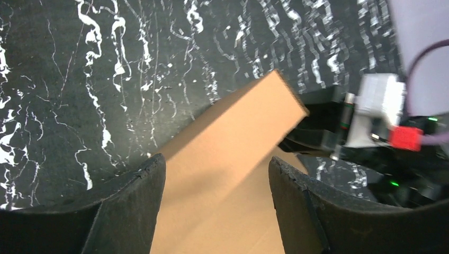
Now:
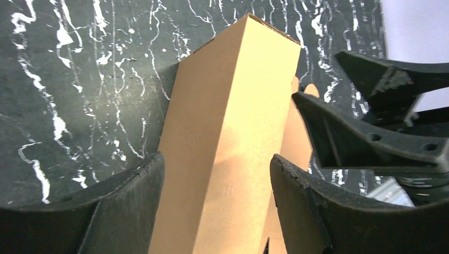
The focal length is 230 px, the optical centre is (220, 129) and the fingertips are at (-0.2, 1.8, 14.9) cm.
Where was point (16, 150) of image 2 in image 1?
[72, 153]
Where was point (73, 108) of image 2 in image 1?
[118, 124]
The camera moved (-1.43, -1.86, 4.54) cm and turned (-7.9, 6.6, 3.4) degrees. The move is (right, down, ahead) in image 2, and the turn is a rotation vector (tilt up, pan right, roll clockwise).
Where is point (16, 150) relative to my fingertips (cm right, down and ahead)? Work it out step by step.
In image 1: (72, 153)
Lens distortion: small, but the point shifts too little to triangulate reliably
Depth ~ 26.0 cm
Right of the camera ~ -23.5 cm
Down from the camera ~ 2.5 cm
From the fingertips = (right, down, depth) - fingertips = (-23.5, 2.5, 26.0) - (-0.2, 1.8, 14.9) = (-23.3, 0.7, 11.1) cm
If I closed now, would that point be between the fingertips? no
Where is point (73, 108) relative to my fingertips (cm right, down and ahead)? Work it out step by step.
In image 1: (118, 124)
Lens distortion: small
Corrected for the turn = (118, 124) rotated by (7.9, -6.6, -3.4) degrees = (82, 98)
Shift in y = 98 - 108 = -10 px
Pixels from centre = 98 - 129 = -31 px
Depth = (focal length * move down - pixels from centre * move ahead) / shift = (230 * (-1.86) - (-31) * 4.54) / (-10) = (-427.8 - (-140.74)) / (-10) = -287.06 / (-10) = 28.7 cm
Right of the camera ~ -18.6 cm
Down from the camera ~ -2.6 cm
From the fingertips = (right, down, depth) - fingertips = (-18.6, -2.6, 28.7) - (-0.2, 1.8, 14.9) = (-18.4, -4.4, 13.8) cm
If I closed now, would that point be between the fingertips? no
